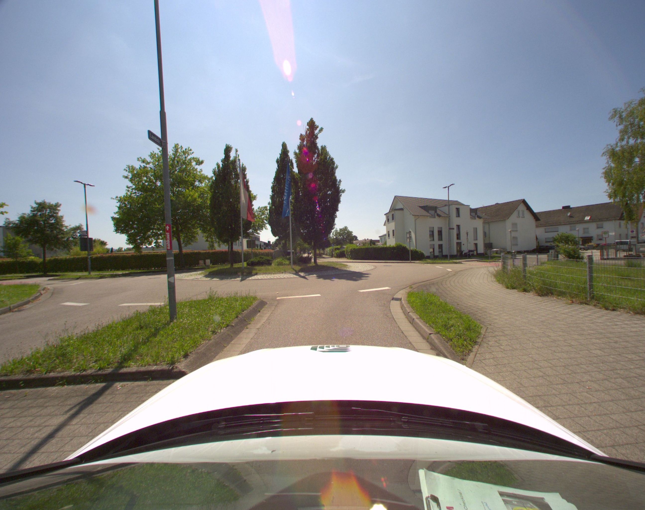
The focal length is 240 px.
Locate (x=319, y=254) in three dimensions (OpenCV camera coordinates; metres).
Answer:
(-1.72, 0.21, 55.90)

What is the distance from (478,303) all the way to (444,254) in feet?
123

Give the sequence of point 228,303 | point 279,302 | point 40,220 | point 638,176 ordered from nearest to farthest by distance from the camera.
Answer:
point 228,303, point 279,302, point 638,176, point 40,220

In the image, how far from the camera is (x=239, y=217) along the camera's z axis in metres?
19.0

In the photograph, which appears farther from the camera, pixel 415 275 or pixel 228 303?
pixel 415 275

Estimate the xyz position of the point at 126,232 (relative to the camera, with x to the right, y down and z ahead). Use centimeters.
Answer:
(-2123, -220, 2555)

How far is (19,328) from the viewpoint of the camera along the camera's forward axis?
594cm

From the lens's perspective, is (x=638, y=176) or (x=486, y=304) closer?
(x=486, y=304)

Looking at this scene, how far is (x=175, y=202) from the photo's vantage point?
81.9 ft

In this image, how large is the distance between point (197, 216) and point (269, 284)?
75.1 feet

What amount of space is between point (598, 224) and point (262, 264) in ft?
271

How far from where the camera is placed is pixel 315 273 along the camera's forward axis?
15.4 m

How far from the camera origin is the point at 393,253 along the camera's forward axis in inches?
1339

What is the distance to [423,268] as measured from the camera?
1874 cm

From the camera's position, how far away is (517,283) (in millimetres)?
8079

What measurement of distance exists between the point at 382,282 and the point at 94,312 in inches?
412

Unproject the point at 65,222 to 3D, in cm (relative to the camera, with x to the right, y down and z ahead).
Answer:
(-2928, -348, 2698)

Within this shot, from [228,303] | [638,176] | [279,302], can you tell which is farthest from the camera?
[638,176]

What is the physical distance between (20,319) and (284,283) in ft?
26.8

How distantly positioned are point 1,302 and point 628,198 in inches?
1371

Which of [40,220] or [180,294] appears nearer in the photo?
[180,294]

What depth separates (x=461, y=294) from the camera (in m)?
7.48

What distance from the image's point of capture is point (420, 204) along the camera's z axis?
4171 cm
